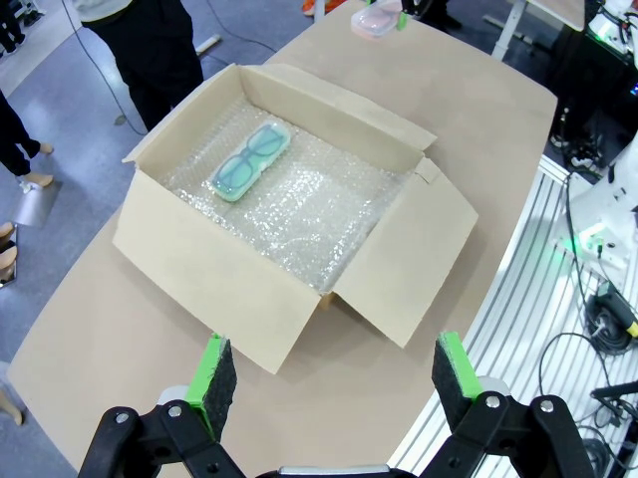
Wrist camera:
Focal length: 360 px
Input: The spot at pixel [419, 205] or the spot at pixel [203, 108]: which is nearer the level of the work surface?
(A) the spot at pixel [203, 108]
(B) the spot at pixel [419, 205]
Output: (A) the spot at pixel [203, 108]
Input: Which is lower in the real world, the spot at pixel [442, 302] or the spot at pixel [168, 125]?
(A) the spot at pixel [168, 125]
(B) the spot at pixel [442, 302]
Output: (B) the spot at pixel [442, 302]
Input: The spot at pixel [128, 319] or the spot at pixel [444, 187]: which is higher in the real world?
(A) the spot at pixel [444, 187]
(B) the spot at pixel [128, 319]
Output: (A) the spot at pixel [444, 187]
